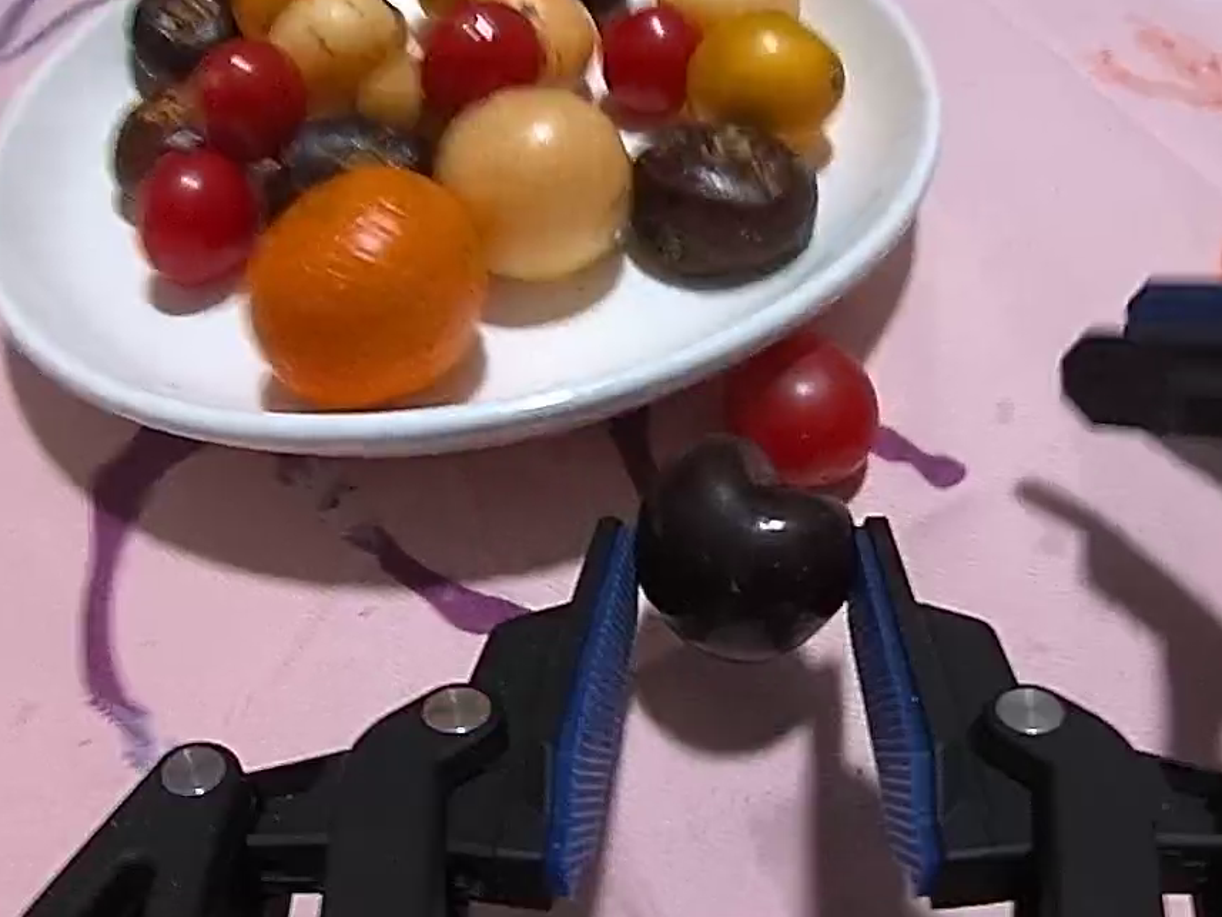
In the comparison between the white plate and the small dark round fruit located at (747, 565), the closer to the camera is the small dark round fruit.
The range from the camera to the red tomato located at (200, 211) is sixteen centimetres.
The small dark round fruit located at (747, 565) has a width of three centimetres.
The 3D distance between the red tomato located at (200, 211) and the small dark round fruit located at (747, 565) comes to fourteen centimetres.
